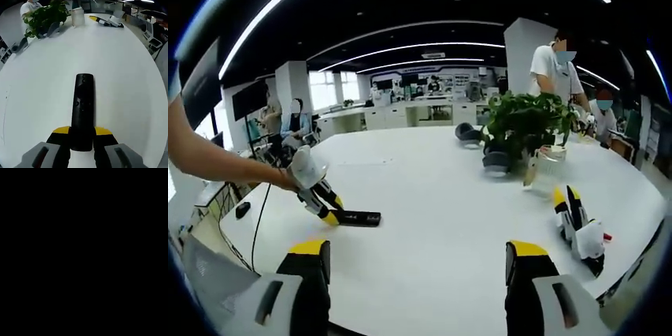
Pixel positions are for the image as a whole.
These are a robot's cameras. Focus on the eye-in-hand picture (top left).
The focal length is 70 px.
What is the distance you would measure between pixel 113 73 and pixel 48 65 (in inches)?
7.68

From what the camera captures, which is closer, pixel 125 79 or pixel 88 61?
pixel 125 79

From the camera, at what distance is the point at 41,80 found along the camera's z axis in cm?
19.0

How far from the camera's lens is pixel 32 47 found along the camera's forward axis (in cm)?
32.4

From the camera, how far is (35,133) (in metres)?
0.121

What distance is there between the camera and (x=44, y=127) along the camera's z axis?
128mm

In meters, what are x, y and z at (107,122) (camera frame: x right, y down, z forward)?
(0.046, 0.073, 0.123)

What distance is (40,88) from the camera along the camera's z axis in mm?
177

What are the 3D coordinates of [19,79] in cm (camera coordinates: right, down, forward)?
(-25.9, -2.4, 21.3)

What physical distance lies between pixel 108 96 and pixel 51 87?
13.8 centimetres

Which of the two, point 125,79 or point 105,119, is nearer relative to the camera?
point 105,119

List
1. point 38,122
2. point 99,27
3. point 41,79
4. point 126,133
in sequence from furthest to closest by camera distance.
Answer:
1. point 99,27
2. point 41,79
3. point 38,122
4. point 126,133

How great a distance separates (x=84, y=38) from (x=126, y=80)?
0.233 metres

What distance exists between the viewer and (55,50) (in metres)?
0.250

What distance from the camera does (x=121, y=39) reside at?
252 millimetres

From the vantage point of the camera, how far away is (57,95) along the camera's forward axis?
0.162m

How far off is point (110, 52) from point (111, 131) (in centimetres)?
21.6
